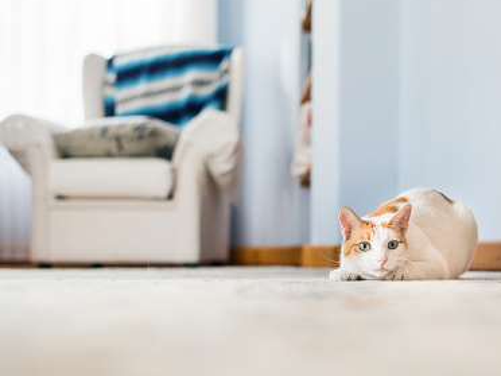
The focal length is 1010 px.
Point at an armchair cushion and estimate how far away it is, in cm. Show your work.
Position in the image: (119, 139)
Endpoints: (54, 142), (177, 136)
Size in pixels = √((177 − 54)² + (142 − 136)²) = 123 px
Actual size ≈ 39.5 cm
Distance = focal length × actual size ÷ size in pixels = 1010 × 39.5 ÷ 123 = 324.3 cm
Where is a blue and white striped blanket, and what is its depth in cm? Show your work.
Position in the image: (167, 82)
Endpoints: (104, 89), (228, 76)
Size in pixels = √((228 − 104)² + (89 − 76)²) = 125 px
Actual size ≈ 47.1 cm
Distance = focal length × actual size ÷ size in pixels = 1010 × 47.1 ÷ 125 = 380.6 cm
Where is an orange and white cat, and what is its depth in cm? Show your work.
Position in the image: (408, 239)
Endpoints: (341, 249), (477, 228)
Size in pixels = √((477 − 341)² + (249 − 228)²) = 138 px
Actual size ≈ 26.7 cm
Distance = focal length × actual size ÷ size in pixels = 1010 × 26.7 ÷ 138 = 195.4 cm
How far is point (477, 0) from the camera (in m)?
2.612
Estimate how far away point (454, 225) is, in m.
2.024
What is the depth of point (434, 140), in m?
2.737
